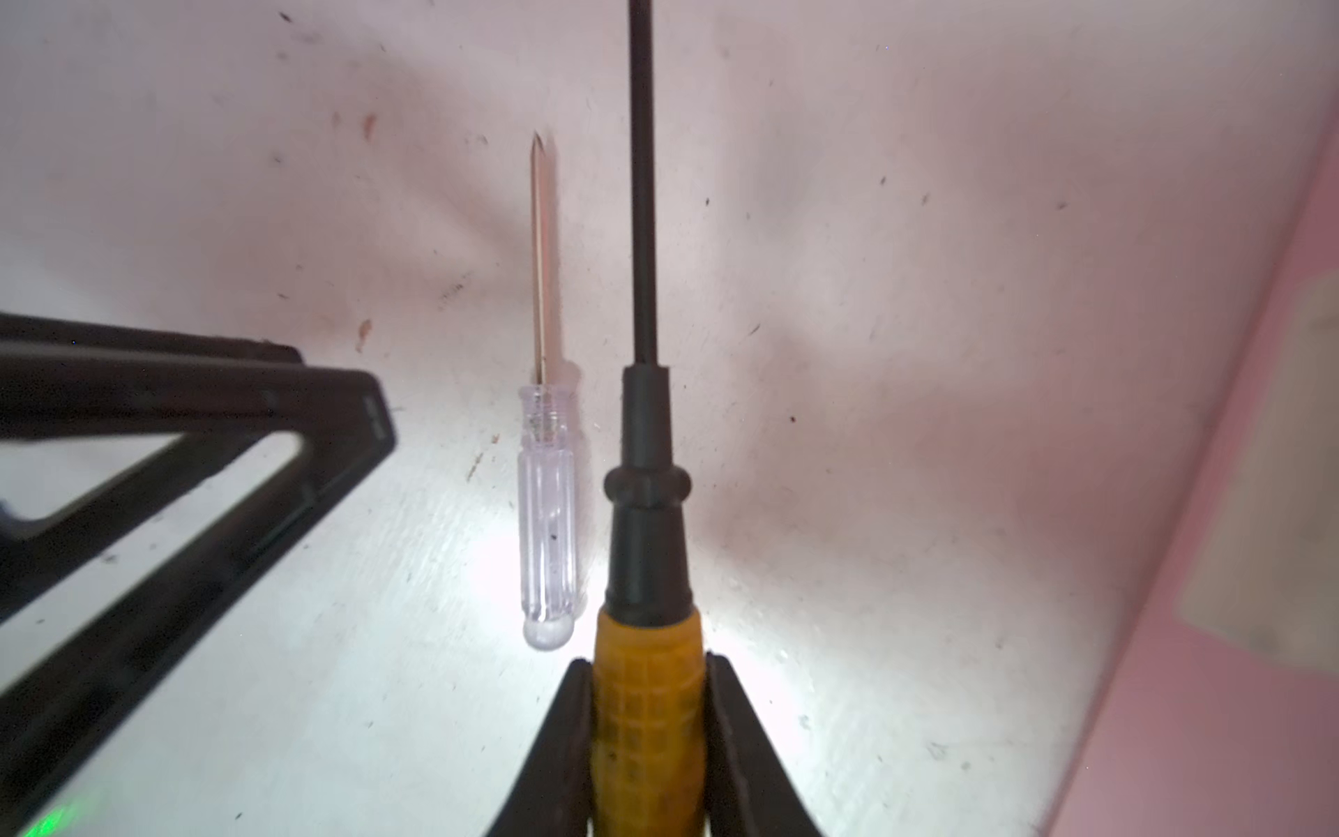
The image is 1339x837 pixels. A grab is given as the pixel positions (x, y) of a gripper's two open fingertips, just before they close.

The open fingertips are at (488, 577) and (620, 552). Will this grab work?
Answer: Yes

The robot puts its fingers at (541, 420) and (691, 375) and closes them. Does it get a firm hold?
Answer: No

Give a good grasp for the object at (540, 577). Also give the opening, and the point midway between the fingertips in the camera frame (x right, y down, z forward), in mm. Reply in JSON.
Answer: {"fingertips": [[504, 539], [599, 545]], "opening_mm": 31, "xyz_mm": [-29, 37, 149]}

